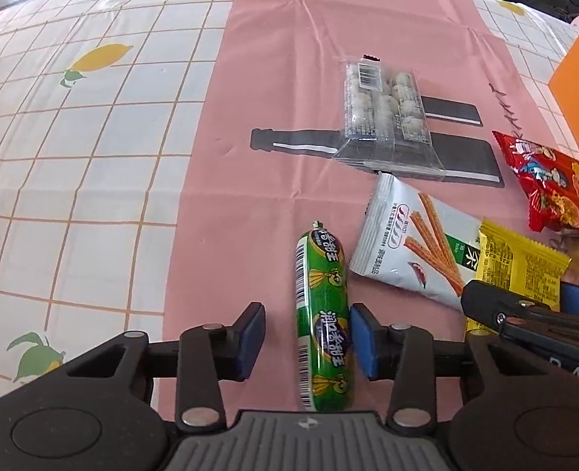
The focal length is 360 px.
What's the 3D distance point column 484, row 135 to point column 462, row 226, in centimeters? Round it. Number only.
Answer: 10
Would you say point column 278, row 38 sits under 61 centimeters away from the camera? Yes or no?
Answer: yes
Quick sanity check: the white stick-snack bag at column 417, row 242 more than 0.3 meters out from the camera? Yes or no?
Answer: no
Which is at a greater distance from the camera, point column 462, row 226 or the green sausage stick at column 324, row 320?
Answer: point column 462, row 226
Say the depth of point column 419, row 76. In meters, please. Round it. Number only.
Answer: 0.26
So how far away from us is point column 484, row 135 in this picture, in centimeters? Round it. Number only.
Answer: 24
